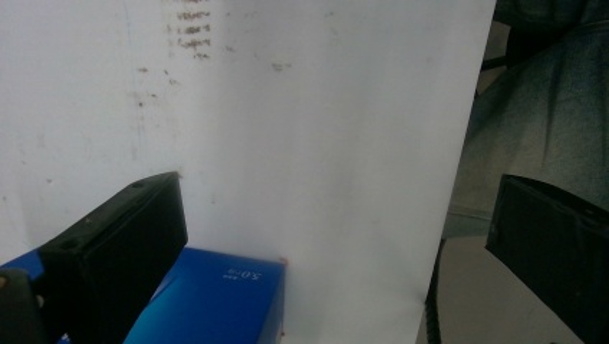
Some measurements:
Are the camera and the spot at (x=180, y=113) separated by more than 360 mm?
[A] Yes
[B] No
[B] No

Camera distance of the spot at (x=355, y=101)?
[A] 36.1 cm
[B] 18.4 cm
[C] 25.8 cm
[C] 25.8 cm

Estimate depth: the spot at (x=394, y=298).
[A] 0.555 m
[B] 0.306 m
[B] 0.306 m

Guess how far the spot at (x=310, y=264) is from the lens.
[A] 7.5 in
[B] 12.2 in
[B] 12.2 in

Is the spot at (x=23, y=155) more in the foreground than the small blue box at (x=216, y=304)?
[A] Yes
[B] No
[B] No

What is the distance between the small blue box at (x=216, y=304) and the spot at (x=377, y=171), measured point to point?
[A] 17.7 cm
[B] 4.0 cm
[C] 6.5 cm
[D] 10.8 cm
[A] 17.7 cm

